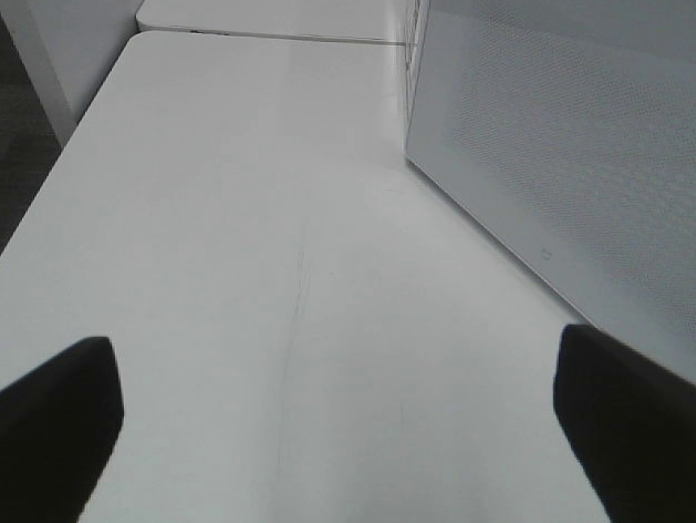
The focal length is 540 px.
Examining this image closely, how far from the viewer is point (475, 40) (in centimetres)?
40.1

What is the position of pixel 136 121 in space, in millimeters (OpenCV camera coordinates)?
(-226, -150, 579)

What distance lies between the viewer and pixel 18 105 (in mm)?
1671

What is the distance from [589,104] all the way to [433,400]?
220 millimetres

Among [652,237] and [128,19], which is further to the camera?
[128,19]

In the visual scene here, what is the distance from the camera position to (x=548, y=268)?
441 mm

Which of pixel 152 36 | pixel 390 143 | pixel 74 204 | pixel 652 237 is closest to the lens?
pixel 652 237

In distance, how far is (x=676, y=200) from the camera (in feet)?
1.044

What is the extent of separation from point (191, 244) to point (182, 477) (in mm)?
195

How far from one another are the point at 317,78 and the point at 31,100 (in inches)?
57.00

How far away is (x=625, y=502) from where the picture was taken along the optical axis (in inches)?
3.97

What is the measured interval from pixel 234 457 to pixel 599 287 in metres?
0.280

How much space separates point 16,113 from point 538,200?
1.735 m

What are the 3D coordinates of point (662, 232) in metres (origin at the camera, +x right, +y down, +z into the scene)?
(0.190, -0.018, 0.335)

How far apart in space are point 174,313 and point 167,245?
72mm

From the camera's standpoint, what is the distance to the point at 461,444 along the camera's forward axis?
37.1cm

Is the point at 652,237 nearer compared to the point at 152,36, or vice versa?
the point at 652,237

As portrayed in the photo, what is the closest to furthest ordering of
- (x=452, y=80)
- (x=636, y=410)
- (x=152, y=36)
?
(x=636, y=410) < (x=452, y=80) < (x=152, y=36)

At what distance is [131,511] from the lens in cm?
34.0

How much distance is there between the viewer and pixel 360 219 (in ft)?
1.632

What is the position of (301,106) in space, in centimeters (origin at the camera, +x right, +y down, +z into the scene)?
(-5.2, -17.2, 60.3)

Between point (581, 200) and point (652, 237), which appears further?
point (581, 200)

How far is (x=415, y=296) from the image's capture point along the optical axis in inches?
17.53
